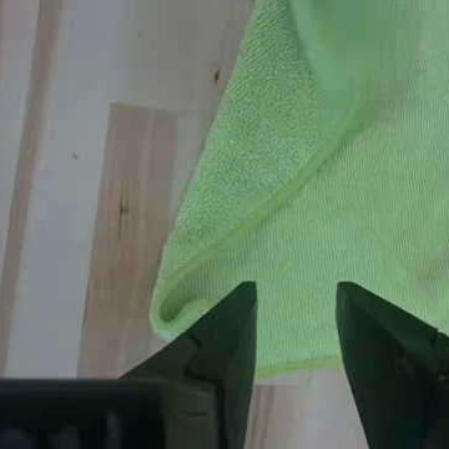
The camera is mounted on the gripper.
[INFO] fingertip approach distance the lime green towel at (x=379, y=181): 15.3 cm
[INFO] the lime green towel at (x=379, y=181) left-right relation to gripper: right
